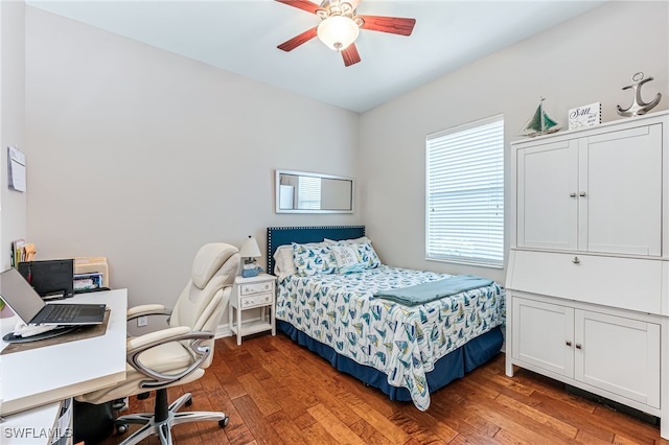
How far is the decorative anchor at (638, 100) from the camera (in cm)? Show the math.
Opposite edges: (616, 105), (657, 104)
Real size ≈ 26.5 cm
Apparent size = √((657 - 616)² + (105 - 104)²) = 41 px
Focal length ≈ 290 px
Depth = focal length × real size / apparent size = 290 × 26.5 / 41 = 187.4 cm
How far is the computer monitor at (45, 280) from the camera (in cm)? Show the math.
Opposite edges: (17, 270), (74, 270)
Real size ≈ 34.8 cm
Apparent size = 74 - 17 = 57 px
Depth = focal length × real size / apparent size = 290 × 34.8 / 57 = 177.1 cm
